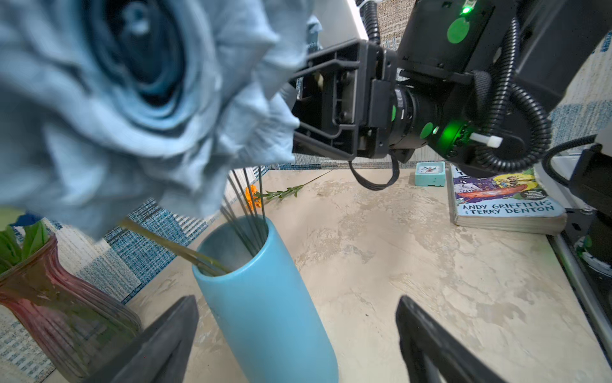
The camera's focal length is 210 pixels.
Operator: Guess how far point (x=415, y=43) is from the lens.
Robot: Somewhere near 17.7 cm.
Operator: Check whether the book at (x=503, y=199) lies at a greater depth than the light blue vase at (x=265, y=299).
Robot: Yes
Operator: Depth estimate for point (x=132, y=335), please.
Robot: 36.2 cm or so.
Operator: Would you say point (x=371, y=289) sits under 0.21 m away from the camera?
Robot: No
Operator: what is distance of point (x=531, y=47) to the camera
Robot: 17.6 cm or so.
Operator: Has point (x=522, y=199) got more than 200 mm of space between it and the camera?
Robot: Yes
